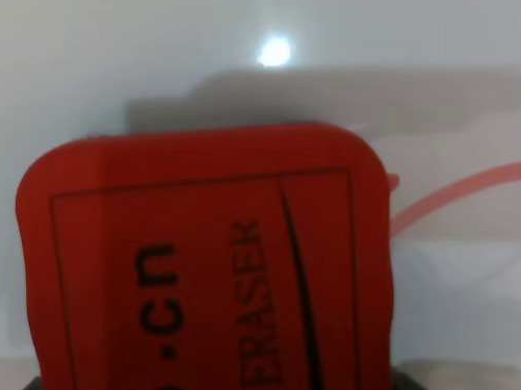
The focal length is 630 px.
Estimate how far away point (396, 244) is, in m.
0.111
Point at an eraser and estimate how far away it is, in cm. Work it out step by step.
Position in the image: (207, 303)
Edges: (27, 306), (391, 306)
Apparent size = 391 - 27 = 364 px
Physical size ≈ 4.9 cm
Depth = focal length × physical size / apparent size = 630 × 4.9 / 364 = 8.5 cm
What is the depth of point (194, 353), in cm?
8.6
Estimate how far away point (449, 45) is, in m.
0.099
